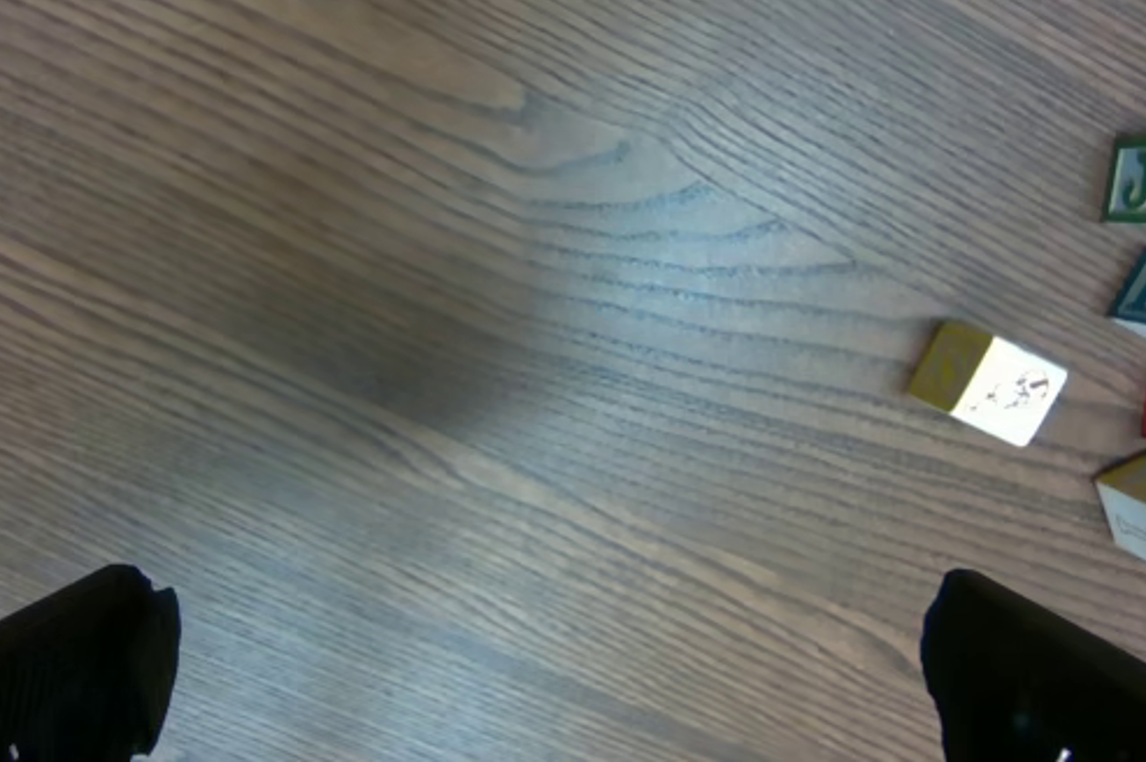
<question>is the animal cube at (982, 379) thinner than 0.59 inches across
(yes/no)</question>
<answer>no</answer>
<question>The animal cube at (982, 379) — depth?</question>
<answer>9.9 inches</answer>
